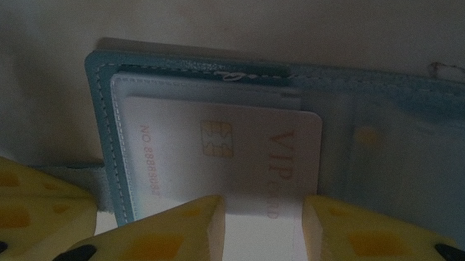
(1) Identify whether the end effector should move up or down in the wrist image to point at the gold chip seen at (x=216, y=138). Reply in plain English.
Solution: Direction: up.
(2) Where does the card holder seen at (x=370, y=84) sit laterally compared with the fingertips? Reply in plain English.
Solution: 0.025 m right or so.
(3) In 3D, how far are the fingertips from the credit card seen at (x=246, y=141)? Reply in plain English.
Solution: Around 0.022 m to the credit card seen at (x=246, y=141).
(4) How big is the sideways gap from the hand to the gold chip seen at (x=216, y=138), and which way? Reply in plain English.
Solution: Approximately 0.013 m left.
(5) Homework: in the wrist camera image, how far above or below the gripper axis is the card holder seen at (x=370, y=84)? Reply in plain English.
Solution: The card holder seen at (x=370, y=84) is 0.039 m up.
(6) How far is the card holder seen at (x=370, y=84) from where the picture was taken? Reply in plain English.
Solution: I'd estimate 0.077 m.
